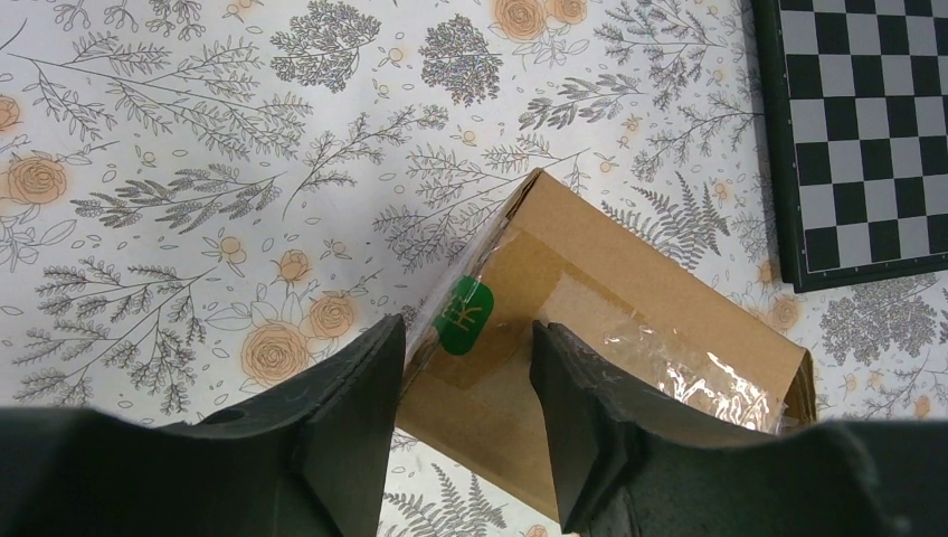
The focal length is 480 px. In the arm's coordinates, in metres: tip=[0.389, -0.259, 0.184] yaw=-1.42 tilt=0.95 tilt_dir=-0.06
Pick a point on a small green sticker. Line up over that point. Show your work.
Small green sticker: at (458, 323)
Spot straight below the gripper: (469, 334)
Offset right in the picture ≈ -0.004 m
Offset up in the picture ≈ 0.004 m
Picture right, in the arm's axes = (cos(yaw), sin(yaw)) = (cos(-1.42), sin(-1.42)) = (0.150, -0.989)
Picture up, in the arm's axes = (-sin(yaw), cos(yaw)) = (0.989, 0.150)
Move = offset right · picture right + offset up · picture up = -0.004 · (0.150, -0.989) + 0.004 · (0.989, 0.150) = (0.003, 0.005) m
New position = tip + move = (0.389, -0.259) + (0.003, 0.005) = (0.392, -0.254) m
Distance to move = √(0.003² + 0.005²) = 0.006 m
Lined up before the move (within 0.02 m)? 0.006 < 0.02, so yes
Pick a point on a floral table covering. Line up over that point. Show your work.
Floral table covering: at (267, 151)
Spot straight below the gripper: (469, 334)
Offset right in the picture ≈ -0.082 m
Offset up in the picture ≈ 0.100 m
Picture right, in the arm's axes = (cos(yaw), sin(yaw)) = (cos(-1.42), sin(-1.42)) = (0.150, -0.989)
Picture up, in the arm's axes = (-sin(yaw), cos(yaw)) = (0.989, 0.150)
Move = offset right · picture right + offset up · picture up = -0.082 · (0.150, -0.989) + 0.100 · (0.989, 0.150) = (0.087, 0.096) m
New position = tip + move = (0.389, -0.259) + (0.087, 0.096) = (0.476, -0.163) m
Distance to move = √(0.087² + 0.096²) = 0.130 m
Lined up before the move (within 0.02 m)? 0.130 ≥ 0.02, so no
